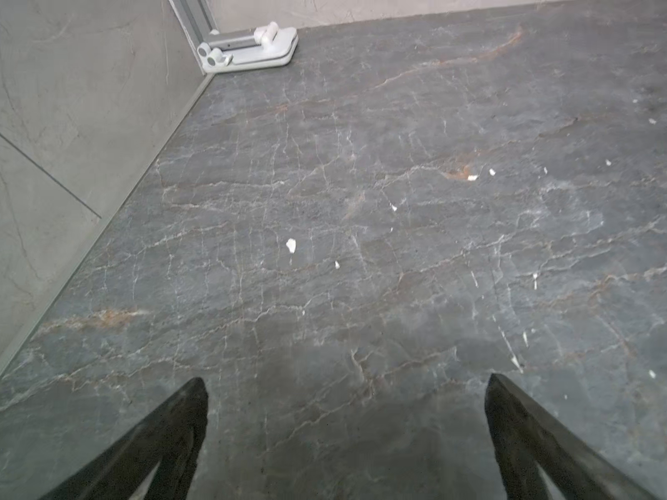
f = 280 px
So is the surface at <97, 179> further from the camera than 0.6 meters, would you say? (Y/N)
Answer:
N
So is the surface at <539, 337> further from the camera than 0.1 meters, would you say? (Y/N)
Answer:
Y
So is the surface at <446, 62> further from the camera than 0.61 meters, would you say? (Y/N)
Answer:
N
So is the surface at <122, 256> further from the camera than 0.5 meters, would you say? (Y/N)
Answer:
N
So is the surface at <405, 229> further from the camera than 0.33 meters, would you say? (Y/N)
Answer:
N
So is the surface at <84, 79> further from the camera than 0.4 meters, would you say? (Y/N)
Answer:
N
